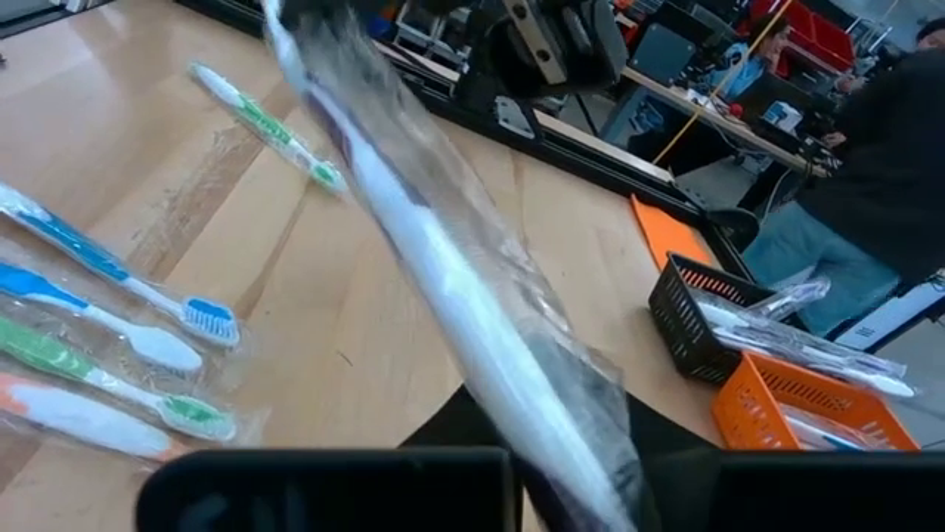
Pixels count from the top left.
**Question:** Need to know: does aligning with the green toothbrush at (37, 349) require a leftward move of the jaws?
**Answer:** yes

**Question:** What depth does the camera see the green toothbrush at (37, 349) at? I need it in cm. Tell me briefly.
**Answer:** 19.5 cm or so.

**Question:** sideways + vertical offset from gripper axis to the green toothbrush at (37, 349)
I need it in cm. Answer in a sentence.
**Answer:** The gripper should go 19.2 cm left and 4.5 cm down.

